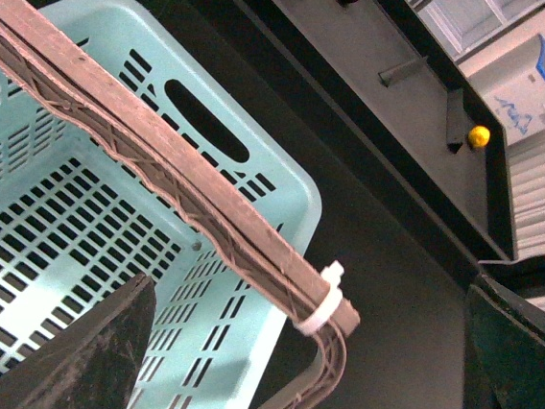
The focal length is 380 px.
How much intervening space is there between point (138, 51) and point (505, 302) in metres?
0.355

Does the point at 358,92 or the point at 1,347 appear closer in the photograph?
the point at 1,347

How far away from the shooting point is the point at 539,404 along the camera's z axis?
0.079 m

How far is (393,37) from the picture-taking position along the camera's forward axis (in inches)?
49.74

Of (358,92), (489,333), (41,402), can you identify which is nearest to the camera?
(41,402)

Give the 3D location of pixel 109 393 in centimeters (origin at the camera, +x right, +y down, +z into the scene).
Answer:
(-3.5, 4.0, 8.1)

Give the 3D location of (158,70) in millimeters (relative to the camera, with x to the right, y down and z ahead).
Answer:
(-106, -125, 356)

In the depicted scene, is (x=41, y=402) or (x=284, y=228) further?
(x=284, y=228)

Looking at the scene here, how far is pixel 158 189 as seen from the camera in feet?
0.526

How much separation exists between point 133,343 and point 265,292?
0.095 meters

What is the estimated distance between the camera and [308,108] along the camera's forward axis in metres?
0.732

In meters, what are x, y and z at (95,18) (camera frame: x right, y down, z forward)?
(-0.146, -0.154, 0.314)

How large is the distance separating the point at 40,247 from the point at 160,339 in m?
0.153

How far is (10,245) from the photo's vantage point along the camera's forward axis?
37.0cm

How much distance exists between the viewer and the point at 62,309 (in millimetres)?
377

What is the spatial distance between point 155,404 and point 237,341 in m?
0.087

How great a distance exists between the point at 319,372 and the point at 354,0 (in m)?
1.150

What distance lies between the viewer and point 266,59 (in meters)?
0.699

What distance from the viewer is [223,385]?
0.873 ft

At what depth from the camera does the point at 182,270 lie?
47.2 centimetres

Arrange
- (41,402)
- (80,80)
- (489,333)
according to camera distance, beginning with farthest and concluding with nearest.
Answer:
(80,80) → (489,333) → (41,402)

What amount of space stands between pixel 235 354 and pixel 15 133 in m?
0.268

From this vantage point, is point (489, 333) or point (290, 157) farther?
point (290, 157)
